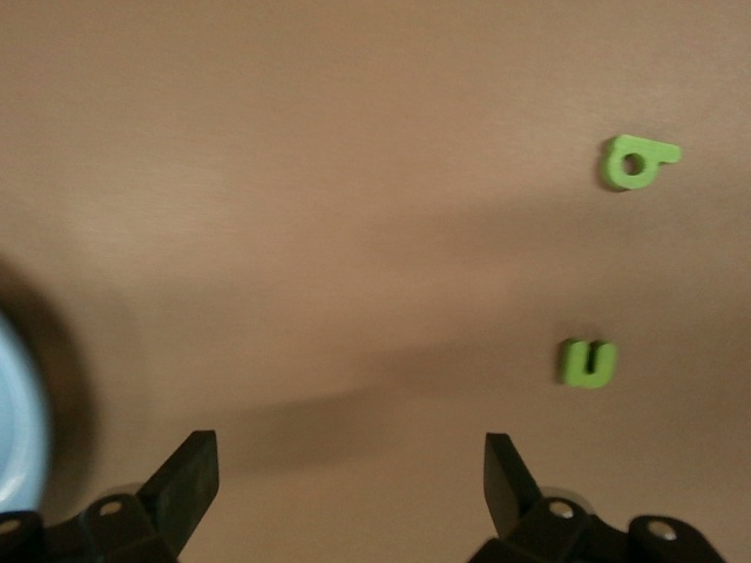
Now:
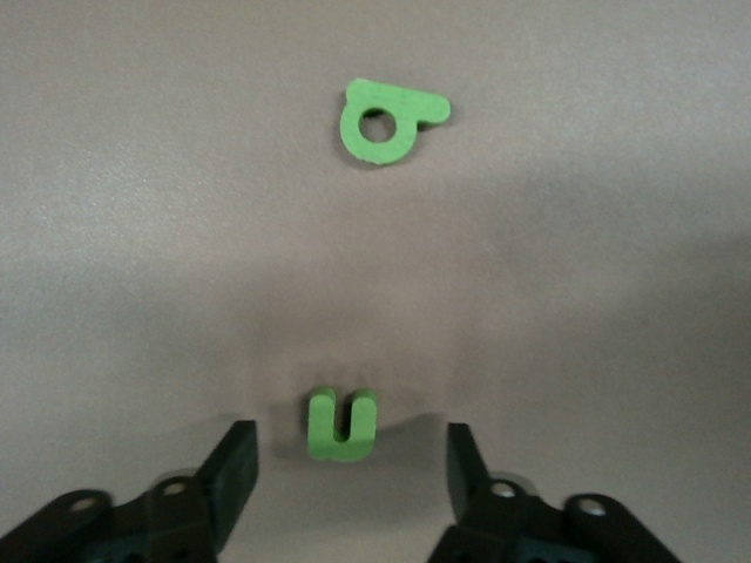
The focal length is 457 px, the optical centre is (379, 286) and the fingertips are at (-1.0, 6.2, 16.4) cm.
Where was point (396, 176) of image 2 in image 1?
[641, 197]
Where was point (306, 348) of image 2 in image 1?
[566, 312]
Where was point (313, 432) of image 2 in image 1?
[573, 366]
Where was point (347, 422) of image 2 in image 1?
[592, 361]
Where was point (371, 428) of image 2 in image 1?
[612, 365]
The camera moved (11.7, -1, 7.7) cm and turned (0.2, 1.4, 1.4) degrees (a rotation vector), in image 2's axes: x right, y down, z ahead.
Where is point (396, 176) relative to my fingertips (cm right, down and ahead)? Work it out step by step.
Match in image 1: (641, 197)
Lens distortion: small
Corrected for the turn = (641, 197) rotated by (-0.2, -1.4, -1.4) degrees = (624, 194)
Disparity in x = 624 - 396 = 228 px
Pixels from centre = 624 - 379 = 245 px
Depth = (focal length × move right - pixels from centre × move ahead) / disparity = (457 × 11.7 - 245 × 7.7) / 228 = (5346.9 - 1886.5) / 228 = 3460.4 / 228 = 15.2 cm
Right of the camera = (x - centre x) × depth / focal length = (396 - 379) × 15.2 / 457 = 0.6 cm
Down from the camera = (y - centre y) × depth / focal length = (176 - 286) × 15.2 / 457 = -3.7 cm
Offset = (right, down, depth) - fingertips = (0.6, -3.7, 15.2) - (-1.0, 6.2, 16.4) = (1.6, -9.9, -1.2) cm
Would closing now pinch that exact spot? no
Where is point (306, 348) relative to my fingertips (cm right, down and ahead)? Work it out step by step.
Match in image 1: (566, 312)
Lens distortion: small
Corrected for the turn = (566, 312) rotated by (-0.2, -1.4, -1.4) degrees = (554, 309)
Disparity in x = 554 - 306 = 248 px
Pixels from centre = 554 - 379 = 175 px
Depth = (focal length × move right - pixels from centre × move ahead) / disparity = (457 × 11.7 - 175 × 7.7) / 248 = (5346.9 - 1347.5) / 248 = 3999.4 / 248 = 16.1 cm
Right of the camera = (x - centre x) × depth / focal length = (306 - 379) × 16.1 / 457 = -2.6 cm
Down from the camera = (y - centre y) × depth / focal length = (348 - 286) × 16.1 / 457 = 2.2 cm
Offset = (right, down, depth) - fingertips = (-2.6, 2.2, 16.1) - (-1.0, 6.2, 16.4) = (-1.6, -4.0, -0.3) cm
Would closing now pinch that exact spot? no
